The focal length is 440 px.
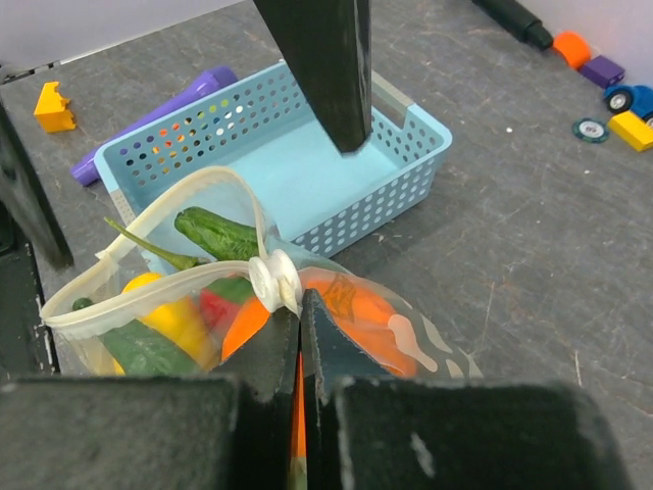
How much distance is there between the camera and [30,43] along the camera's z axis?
678 millimetres

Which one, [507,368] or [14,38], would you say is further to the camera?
[14,38]

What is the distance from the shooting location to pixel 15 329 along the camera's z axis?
1.351 feet

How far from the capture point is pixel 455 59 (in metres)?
0.620

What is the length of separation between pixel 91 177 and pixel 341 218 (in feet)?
1.020

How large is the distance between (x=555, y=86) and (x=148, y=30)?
24.91 inches

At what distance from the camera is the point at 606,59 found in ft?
1.927

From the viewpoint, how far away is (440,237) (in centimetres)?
45.9

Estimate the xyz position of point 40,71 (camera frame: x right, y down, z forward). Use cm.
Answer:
(-43.0, -26.0, 63.9)

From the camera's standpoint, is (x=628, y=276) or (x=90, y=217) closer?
(x=628, y=276)

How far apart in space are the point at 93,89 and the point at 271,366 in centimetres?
66.7

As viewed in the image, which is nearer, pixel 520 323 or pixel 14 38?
pixel 520 323

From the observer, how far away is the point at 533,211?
1.558 ft

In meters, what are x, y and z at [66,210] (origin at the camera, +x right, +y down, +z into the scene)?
(-0.300, -0.039, 0.493)

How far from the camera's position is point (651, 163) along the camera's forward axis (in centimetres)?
50.7

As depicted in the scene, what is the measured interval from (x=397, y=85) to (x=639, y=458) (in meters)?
0.474

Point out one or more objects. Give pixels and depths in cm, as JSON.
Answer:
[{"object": "small orange wedge", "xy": [54, 107], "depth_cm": 54.7}]

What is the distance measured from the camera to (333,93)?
132 millimetres
